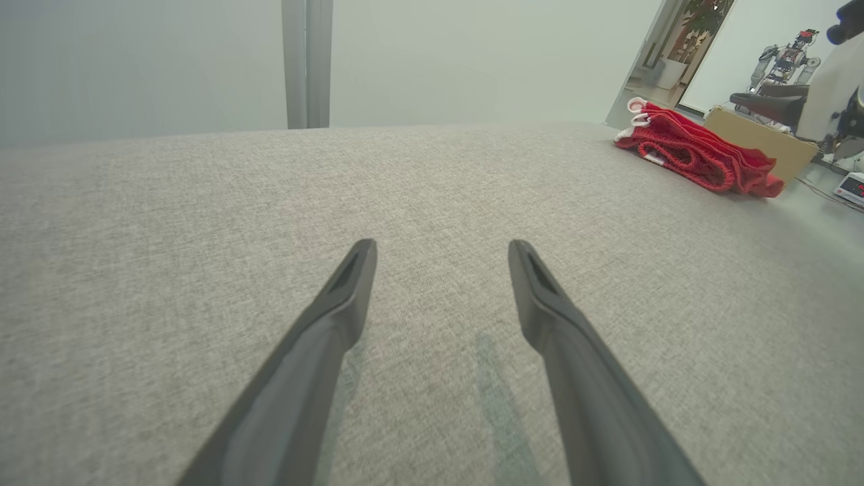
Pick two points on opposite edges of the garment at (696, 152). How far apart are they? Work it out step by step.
Actual size ≈ 18.4 cm
Edges: (631, 122), (780, 191)
Size in pixels = √((780 − 631)² + (191 − 122)²) = 164 px
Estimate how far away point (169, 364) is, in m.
0.093
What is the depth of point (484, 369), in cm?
11.2
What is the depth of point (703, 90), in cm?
330.5
